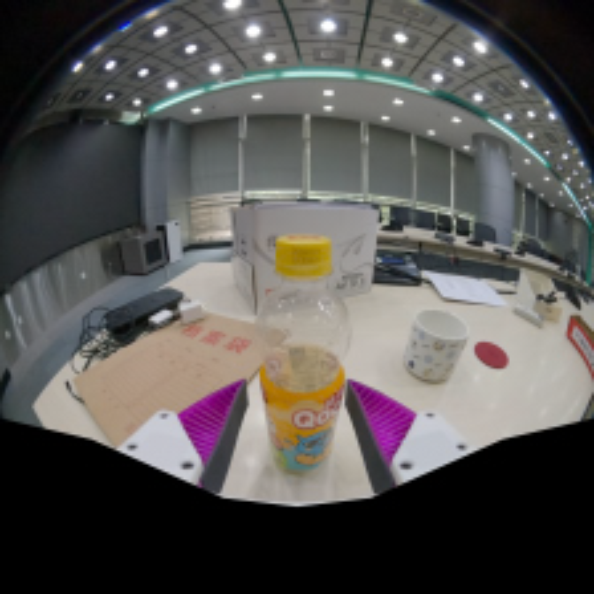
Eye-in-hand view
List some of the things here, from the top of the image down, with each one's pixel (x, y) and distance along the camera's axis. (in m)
- black computer monitor: [401, 216], 4.691 m
- black computer monitor: [422, 218], 4.793 m
- black computer monitor: [444, 221], 4.934 m
- white cardboard box: [351, 229], 0.497 m
- black computer monitor: [483, 232], 2.681 m
- white paper sheet: [452, 287], 0.616 m
- white power adapter: [189, 311], 0.435 m
- black power strip: [136, 314], 0.397 m
- white power adapter: [163, 316], 0.419 m
- plastic juice bottle: [303, 327], 0.120 m
- white patterned mug: [436, 343], 0.264 m
- brown paper envelope: [176, 367], 0.317 m

